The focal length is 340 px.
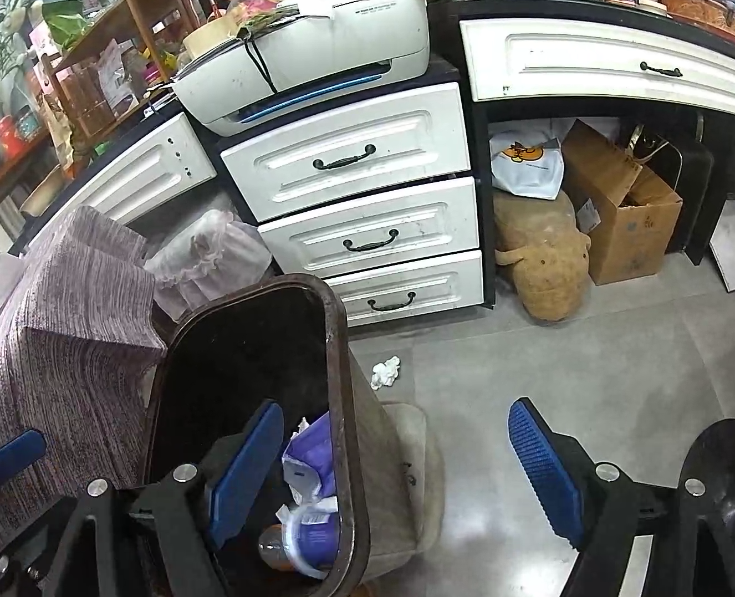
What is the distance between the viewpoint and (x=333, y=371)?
0.783 feet

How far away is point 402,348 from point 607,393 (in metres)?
0.524

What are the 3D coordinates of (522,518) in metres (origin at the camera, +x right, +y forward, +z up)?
(0.295, 0.513, -0.428)

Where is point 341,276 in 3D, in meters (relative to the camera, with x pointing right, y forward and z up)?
(-0.058, 0.745, 0.047)

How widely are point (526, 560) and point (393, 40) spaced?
0.900 meters

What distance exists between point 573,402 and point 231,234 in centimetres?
81.0

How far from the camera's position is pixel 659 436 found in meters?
0.496

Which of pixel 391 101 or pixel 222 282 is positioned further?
pixel 222 282

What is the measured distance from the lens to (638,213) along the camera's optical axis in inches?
23.61

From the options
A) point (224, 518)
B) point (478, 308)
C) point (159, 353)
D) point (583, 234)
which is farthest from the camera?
point (478, 308)

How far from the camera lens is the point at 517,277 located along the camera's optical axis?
727mm

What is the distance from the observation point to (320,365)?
1.331 ft

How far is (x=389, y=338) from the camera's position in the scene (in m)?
0.896

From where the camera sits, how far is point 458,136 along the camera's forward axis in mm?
513

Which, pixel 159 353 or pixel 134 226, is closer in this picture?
pixel 159 353

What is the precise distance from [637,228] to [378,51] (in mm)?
711

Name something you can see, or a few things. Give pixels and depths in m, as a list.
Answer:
- tan stuffed toy (546,273): 0.665 m
- white bag (526,164): 0.687 m
- cardboard box (624,212): 0.602 m

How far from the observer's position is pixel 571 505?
0.060 metres
